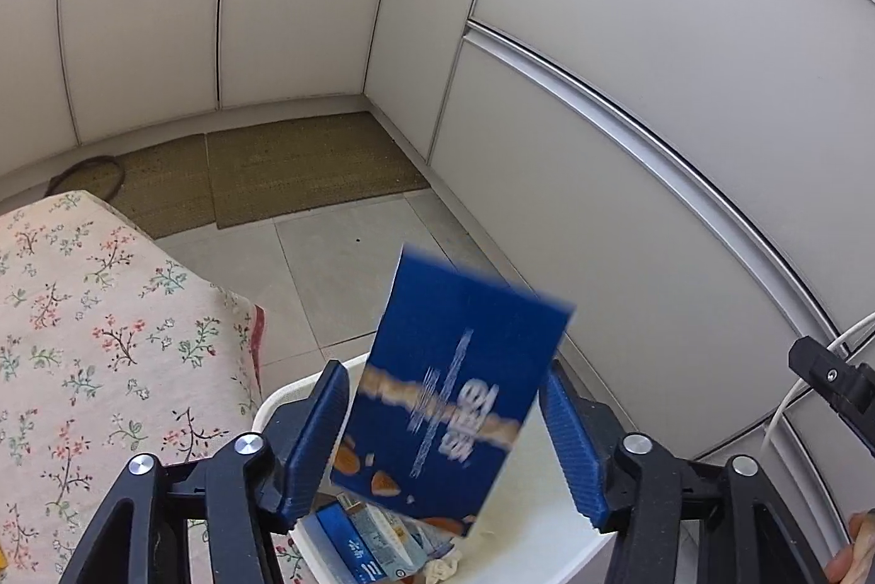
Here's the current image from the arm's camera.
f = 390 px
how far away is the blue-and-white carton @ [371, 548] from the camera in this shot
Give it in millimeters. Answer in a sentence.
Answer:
The estimated depth of the blue-and-white carton @ [371, 548] from the camera is 334 millimeters.
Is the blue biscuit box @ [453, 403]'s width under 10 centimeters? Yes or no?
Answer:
Yes.
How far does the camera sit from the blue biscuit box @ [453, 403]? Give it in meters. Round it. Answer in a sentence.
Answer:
Measured from the camera, the blue biscuit box @ [453, 403] is 0.11 meters away.
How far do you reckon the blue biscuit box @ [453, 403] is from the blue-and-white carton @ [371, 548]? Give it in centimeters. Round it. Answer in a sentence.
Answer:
From the blue biscuit box @ [453, 403] to the blue-and-white carton @ [371, 548] it is 35 centimeters.
